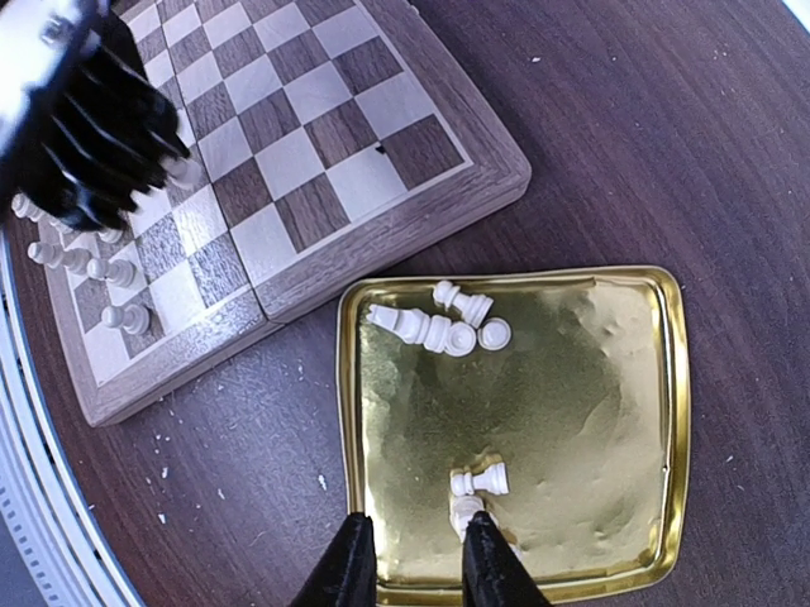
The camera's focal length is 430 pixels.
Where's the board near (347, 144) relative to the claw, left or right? Left
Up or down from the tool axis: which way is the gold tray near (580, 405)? Down
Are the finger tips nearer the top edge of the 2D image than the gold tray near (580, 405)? No
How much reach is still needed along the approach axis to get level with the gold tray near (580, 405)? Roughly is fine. 10 centimeters
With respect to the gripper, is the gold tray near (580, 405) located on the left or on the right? Right
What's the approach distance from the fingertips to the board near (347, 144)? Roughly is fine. 15 centimeters
